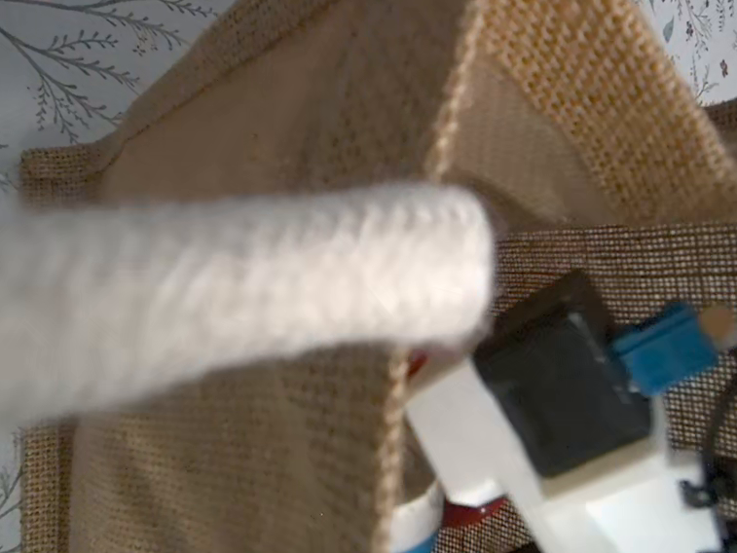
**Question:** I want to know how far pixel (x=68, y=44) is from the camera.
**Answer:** 28.2 centimeters.

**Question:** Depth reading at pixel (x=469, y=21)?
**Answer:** 7.4 centimeters.

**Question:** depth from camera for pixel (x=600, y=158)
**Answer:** 13.5 centimeters.

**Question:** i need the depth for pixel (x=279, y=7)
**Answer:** 11.7 centimeters.

